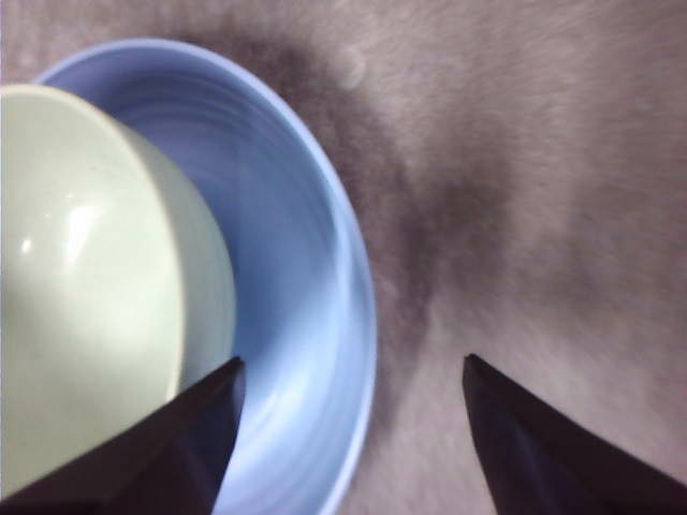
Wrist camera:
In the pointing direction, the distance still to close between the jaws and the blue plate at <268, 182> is 0.07 m.
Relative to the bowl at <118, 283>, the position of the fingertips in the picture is lower.
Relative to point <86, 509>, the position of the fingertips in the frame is higher.
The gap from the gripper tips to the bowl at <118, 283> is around 0.13 m.
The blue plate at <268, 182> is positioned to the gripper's left.
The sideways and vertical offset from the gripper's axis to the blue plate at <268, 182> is 0.03 m left and 0.03 m up.
